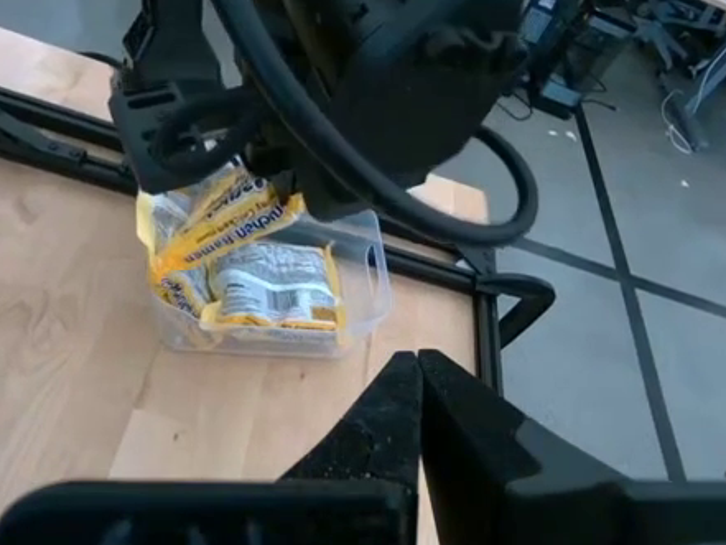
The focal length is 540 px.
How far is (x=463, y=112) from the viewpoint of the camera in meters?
0.177

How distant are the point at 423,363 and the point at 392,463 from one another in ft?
0.123

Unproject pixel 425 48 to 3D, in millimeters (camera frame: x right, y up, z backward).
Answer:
(17, 62, -149)

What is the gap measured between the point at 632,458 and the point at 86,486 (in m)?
1.874

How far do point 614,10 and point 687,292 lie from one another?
4.324ft

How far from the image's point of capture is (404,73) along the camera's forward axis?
0.505 feet

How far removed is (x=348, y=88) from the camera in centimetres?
15.5

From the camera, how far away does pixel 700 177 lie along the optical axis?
2.899 metres

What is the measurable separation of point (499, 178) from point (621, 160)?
0.900 meters

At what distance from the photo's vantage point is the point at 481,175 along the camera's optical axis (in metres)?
2.214

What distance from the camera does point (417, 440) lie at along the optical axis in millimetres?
68

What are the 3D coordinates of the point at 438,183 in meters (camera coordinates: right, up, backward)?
(0.100, 0.118, -0.709)

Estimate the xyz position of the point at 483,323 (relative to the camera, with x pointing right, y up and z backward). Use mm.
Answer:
(128, -55, -568)

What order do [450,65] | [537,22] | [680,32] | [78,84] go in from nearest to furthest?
1. [450,65]
2. [78,84]
3. [537,22]
4. [680,32]

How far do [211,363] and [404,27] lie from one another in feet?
1.209

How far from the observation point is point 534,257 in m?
2.031

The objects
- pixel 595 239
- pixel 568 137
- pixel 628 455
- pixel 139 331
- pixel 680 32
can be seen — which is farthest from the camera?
pixel 680 32

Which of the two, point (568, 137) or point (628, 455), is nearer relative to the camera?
point (628, 455)

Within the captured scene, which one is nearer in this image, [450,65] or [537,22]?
[450,65]

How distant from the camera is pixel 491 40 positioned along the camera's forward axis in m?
0.157

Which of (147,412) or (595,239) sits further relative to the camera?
(595,239)

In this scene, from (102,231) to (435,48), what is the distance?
0.436 metres

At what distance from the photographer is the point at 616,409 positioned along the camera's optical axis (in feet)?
5.619
